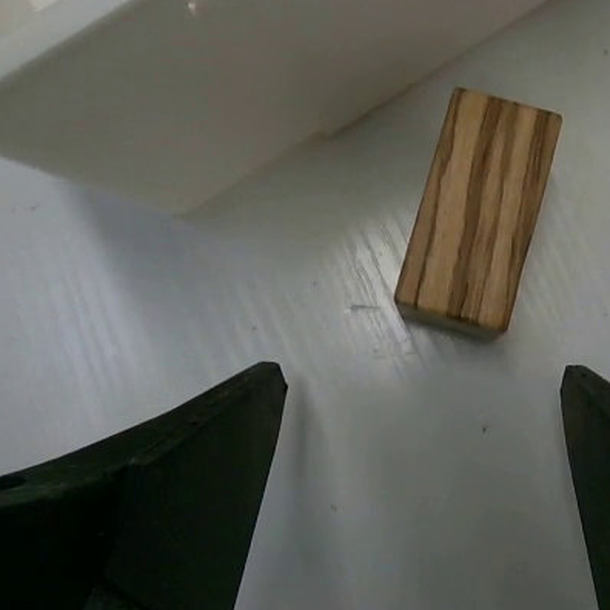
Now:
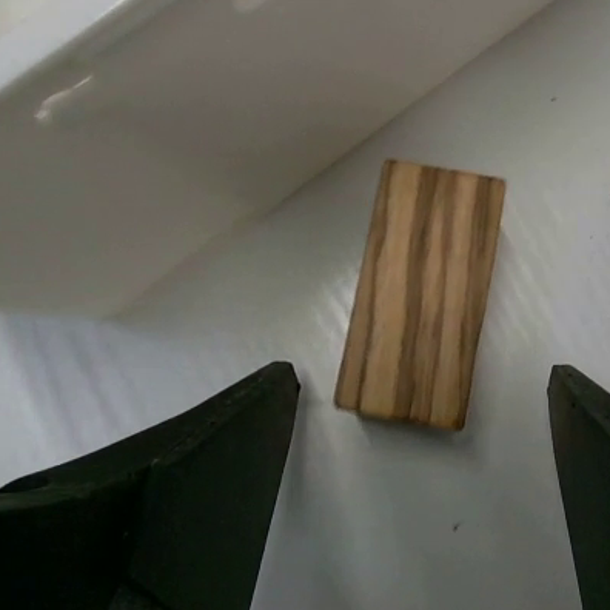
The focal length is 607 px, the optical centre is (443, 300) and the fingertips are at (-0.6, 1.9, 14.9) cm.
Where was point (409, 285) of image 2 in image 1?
[469, 201]
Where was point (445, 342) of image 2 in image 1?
[497, 254]
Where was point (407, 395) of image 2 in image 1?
[459, 296]
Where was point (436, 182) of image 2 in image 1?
[500, 111]
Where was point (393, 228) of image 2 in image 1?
[458, 149]
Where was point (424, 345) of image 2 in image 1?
[478, 255]
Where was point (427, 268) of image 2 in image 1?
[486, 187]
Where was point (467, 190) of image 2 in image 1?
[527, 121]
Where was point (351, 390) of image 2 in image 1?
[411, 288]
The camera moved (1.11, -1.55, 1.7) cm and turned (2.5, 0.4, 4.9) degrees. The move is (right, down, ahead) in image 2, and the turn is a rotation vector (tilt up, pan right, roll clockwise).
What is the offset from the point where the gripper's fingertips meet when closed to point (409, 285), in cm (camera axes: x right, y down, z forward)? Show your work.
In image 1: (469, 201)
Lens distortion: small
Without the rotation = (469, 201) rotated by (-2.5, -0.4, -4.9) degrees = (457, 226)
Parallax in y = 226 − 285 = -59 px
Pixels from centre = 226 − 300 = -74 px
Depth = (focal length × move down − pixels from centre × move ahead) / parallax = (607 × (-1.55) − (-74) × 1.7) / (-59) = (-940.85 − (-125.8)) / (-59) = -815.05 / (-59) = 13.8 cm
Right of the camera = (x − centre x) × depth / focal length = (409 − 443) × 13.8 / 607 = -0.8 cm
Down from the camera = (y − centre y) × depth / focal length = (285 − 300) × 13.8 / 607 = -0.3 cm
From the fingertips = (right, down, depth) − fingertips = (-0.8, -0.3, 13.8) − (-0.6, 1.9, 14.9) = (-0.2, -2.2, -1.1) cm
If I closed now, would that point be between the fingertips? no
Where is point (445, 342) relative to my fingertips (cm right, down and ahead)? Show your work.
In image 1: (497, 254)
Lens distortion: small
Without the rotation = (497, 254) rotated by (-2.5, -0.4, -4.9) degrees = (490, 276)
Parallax in y = 276 − 342 = -66 px
Pixels from centre = 276 − 300 = -24 px
Depth = (focal length × move down − pixels from centre × move ahead) / parallax = (607 × (-1.55) − (-24) × 1.7) / (-66) = (-940.85 − (-40.8)) / (-66) = -900.05 / (-66) = 13.6 cm
Right of the camera = (x − centre x) × depth / focal length = (445 − 443) × 13.6 / 607 = 0.0 cm
Down from the camera = (y − centre y) × depth / focal length = (342 − 300) × 13.6 / 607 = 0.9 cm
From the fingertips = (right, down, depth) − fingertips = (0.0, 0.9, 13.6) − (-0.6, 1.9, 14.9) = (0.6, -1.0, -1.3) cm
If I closed now, would that point be between the fingertips? maybe
